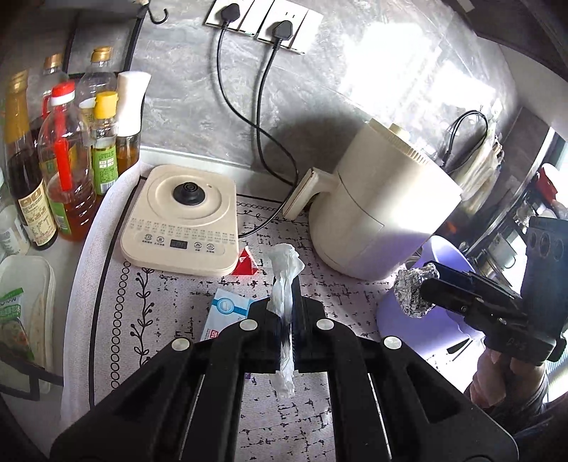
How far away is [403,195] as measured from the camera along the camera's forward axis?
0.277m

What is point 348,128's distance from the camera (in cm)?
41.8

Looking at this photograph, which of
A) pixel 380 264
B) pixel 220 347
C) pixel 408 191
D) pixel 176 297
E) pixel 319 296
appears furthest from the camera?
pixel 380 264

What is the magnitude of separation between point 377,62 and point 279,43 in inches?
7.98

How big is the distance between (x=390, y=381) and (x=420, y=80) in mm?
557

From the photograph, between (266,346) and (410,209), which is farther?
(410,209)

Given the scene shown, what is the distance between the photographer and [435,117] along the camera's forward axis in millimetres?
414

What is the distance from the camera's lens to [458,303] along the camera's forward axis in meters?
0.112

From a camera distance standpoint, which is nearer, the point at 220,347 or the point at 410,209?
the point at 220,347

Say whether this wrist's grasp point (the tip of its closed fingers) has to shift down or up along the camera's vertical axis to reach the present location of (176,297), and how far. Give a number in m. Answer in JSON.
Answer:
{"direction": "down", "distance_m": 0.054}

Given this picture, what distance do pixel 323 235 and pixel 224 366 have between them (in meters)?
0.340

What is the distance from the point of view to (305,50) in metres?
0.280

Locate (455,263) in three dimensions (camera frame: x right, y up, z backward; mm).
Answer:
(339, -70, -327)

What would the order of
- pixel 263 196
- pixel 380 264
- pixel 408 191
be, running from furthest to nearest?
pixel 263 196 > pixel 380 264 > pixel 408 191

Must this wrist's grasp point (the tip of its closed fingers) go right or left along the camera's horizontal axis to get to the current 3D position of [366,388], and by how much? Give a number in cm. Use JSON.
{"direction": "right", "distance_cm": 2.3}

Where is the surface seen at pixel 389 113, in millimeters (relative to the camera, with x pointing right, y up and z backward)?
(239, 257, -402)

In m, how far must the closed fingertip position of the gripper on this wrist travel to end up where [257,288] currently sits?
0.192

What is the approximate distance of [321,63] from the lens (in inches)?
12.15

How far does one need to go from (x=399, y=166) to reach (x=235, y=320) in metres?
0.290

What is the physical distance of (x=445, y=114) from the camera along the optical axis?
408 mm

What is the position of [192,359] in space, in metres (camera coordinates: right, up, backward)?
(-0.033, -0.048, -0.064)

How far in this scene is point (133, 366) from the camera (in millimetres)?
161

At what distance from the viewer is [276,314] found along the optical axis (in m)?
0.087

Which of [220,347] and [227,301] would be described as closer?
[220,347]

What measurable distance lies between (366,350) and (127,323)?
25.6cm

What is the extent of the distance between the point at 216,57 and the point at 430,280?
1.353 ft

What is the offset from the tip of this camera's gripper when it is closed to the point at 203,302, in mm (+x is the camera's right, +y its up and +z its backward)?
(-103, -62, -129)
